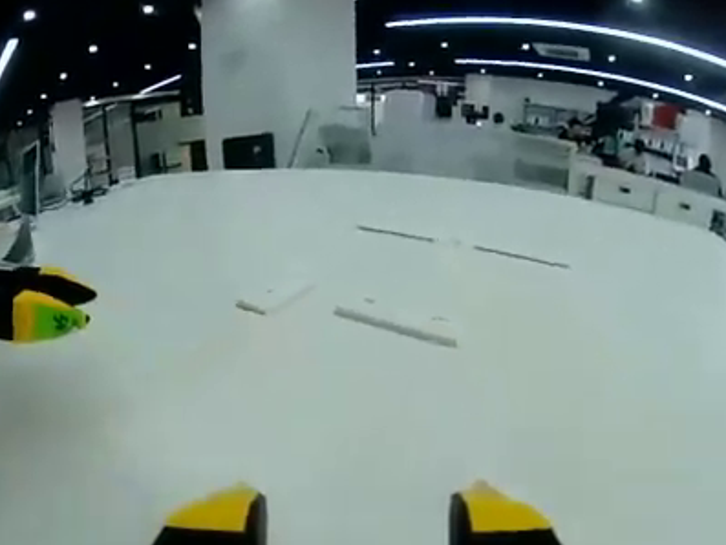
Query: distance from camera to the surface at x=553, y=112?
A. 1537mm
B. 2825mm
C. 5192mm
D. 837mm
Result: C.
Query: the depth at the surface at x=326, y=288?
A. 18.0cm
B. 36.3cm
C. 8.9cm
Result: B.
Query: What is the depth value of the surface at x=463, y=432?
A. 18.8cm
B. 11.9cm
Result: A.
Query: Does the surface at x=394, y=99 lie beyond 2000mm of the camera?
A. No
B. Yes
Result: B.
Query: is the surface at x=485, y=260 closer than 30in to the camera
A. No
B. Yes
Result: B.
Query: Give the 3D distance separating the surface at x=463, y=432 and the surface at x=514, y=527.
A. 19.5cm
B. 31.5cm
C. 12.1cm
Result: C.
